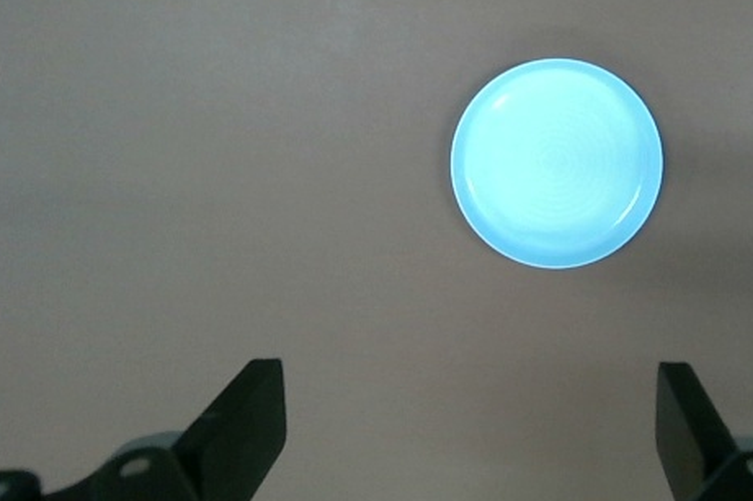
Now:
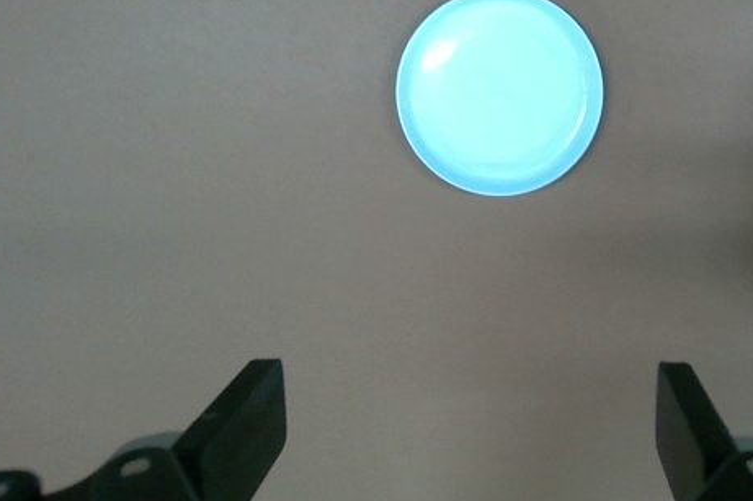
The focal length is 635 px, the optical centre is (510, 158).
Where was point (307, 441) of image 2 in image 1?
[330, 496]
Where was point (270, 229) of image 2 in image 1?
[311, 279]
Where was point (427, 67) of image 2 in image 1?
[484, 130]
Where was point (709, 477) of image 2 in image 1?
on the gripper
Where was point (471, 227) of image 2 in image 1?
[515, 294]
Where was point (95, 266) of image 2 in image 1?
[132, 303]
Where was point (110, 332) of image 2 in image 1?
[141, 369]
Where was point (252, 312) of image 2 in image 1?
[285, 361]
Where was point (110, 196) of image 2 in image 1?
[153, 234]
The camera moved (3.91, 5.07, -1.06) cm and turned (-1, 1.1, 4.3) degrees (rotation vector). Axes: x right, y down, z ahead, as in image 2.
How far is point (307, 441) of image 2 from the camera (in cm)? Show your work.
Same point in image 1: (330, 496)
Lens distortion: small
With the camera's turn undone = (330, 496) rotated by (1, -1.1, -4.3) degrees = (344, 497)
Disparity in y = 497 − 441 = 56 px
Pixels from centre = 497 − 158 = 339 px
Depth = (focal length × move down − pixels from centre × move ahead) ÷ disparity = (635 × 5.07 − 339 × (-1.06)) ÷ 56 = (3219.45 − (-359.34)) ÷ 56 = 3578.79 ÷ 56 = 63.9 cm
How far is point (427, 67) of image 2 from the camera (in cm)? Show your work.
Same point in image 1: (484, 130)
Lens distortion: small
With the camera's turn undone = (484, 130) rotated by (1, -1.1, -4.3) degrees = (469, 121)
Disparity in y = 121 − 67 = 54 px
Pixels from centre = 121 − 158 = -37 px
Depth = (focal length × move down − pixels from centre × move ahead) ÷ disparity = (635 × 5.07 − (-37) × (-1.06)) ÷ 54 = (3219.45 − 39.22) ÷ 54 = 3180.23 ÷ 54 = 58.9 cm
